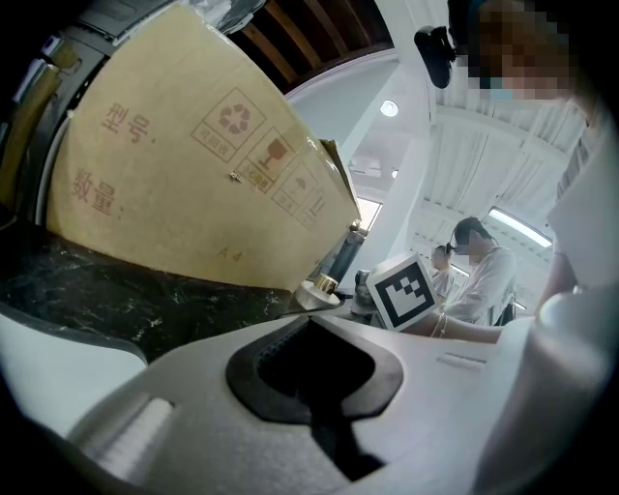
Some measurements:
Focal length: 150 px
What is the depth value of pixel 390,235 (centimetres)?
Looks like 118.0 centimetres.

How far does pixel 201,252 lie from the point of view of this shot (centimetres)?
The camera is 17.4 centimetres from pixel 201,252.

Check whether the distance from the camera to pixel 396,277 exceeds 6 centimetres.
yes

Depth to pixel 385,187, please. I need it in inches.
About 152.3 inches from the camera.

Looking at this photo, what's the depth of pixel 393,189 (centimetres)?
Maybe 127.9 centimetres.

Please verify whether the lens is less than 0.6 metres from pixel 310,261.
yes

